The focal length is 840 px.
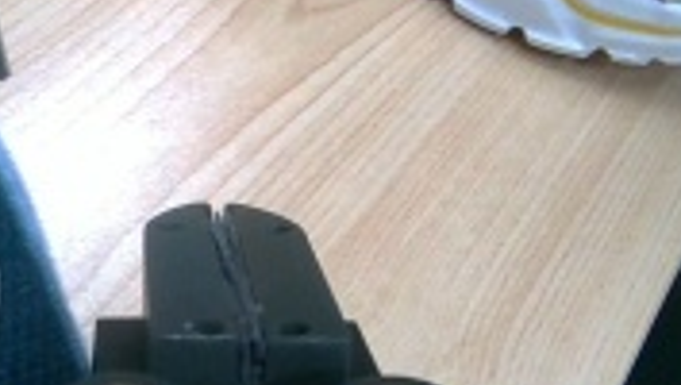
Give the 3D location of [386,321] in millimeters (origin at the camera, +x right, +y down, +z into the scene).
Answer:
(8, 24, 160)

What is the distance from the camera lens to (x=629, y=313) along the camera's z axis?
7.44 inches

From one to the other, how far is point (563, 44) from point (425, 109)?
0.041m

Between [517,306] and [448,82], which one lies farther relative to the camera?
[448,82]

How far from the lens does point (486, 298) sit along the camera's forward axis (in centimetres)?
17.4

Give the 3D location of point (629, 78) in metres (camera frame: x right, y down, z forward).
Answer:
(0.069, -0.027, 0.231)

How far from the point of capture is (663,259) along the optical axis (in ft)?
0.664

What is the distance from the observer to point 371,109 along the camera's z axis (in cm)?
18.7

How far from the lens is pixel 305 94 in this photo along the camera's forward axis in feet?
0.595

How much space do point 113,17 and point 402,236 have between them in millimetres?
73

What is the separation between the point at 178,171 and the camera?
157 mm

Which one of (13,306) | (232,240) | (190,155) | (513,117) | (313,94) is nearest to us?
(13,306)

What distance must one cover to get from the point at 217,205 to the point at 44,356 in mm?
87

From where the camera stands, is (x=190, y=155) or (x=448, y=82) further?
(x=448, y=82)

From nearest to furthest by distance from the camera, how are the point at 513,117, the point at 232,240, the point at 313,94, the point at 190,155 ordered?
1. the point at 232,240
2. the point at 190,155
3. the point at 313,94
4. the point at 513,117

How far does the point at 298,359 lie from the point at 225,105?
0.313 feet

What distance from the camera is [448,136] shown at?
19.3 centimetres

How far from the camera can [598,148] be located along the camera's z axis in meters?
0.213

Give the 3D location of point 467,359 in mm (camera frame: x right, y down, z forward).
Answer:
(23, 32, 163)

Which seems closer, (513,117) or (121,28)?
(121,28)

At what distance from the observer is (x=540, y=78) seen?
21.6 centimetres

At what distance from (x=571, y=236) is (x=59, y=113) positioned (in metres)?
0.112

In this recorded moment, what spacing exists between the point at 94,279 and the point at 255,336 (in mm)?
63
